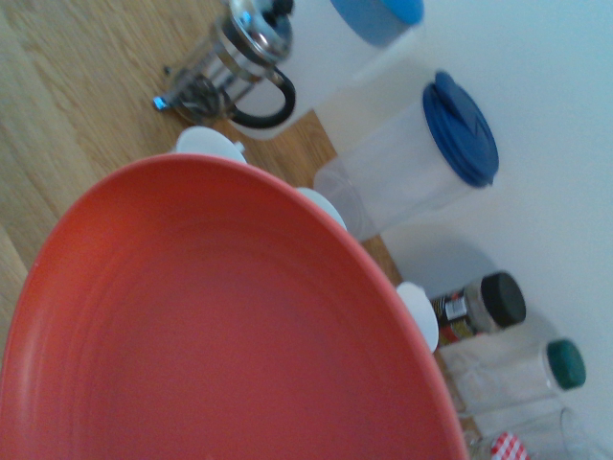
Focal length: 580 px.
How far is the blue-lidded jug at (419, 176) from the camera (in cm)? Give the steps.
Actual size ≈ 11.6 cm
Edges: (380, 129), (444, 205)
Size in pixels = sqrt((444 - 380)^2 + (205 - 129)^2) = 99 px
Distance = focal length * actual size / size in pixels = 580 * 11.6 / 99 = 68.0 cm
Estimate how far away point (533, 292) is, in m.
0.731
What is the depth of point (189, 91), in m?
0.607
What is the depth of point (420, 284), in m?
0.823
